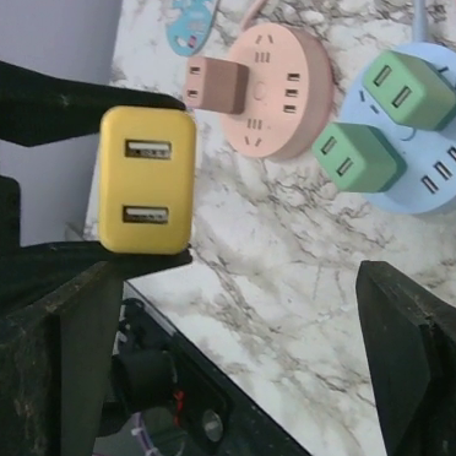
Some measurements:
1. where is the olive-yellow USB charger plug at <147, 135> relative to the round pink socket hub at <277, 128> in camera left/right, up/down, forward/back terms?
4.1 cm to the left / 4.2 cm down / 27.3 cm back
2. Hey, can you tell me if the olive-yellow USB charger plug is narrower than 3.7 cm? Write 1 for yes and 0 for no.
1
